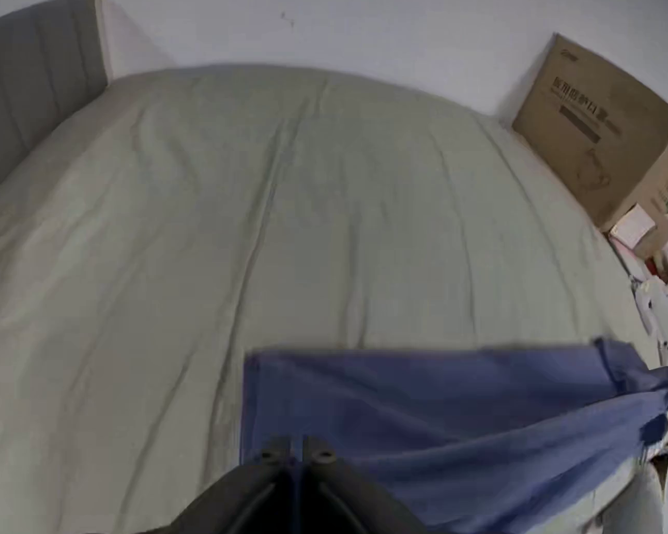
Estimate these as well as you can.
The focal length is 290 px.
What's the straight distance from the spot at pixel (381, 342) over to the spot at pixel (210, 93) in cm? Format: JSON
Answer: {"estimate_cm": 64.2}
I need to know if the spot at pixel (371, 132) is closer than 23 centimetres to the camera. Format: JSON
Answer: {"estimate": false}
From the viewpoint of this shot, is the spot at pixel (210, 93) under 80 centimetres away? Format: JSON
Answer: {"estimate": true}
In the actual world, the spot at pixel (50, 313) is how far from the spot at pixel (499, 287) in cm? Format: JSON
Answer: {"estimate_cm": 51.0}
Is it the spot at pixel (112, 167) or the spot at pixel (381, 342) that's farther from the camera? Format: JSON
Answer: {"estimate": "spot at pixel (112, 167)"}
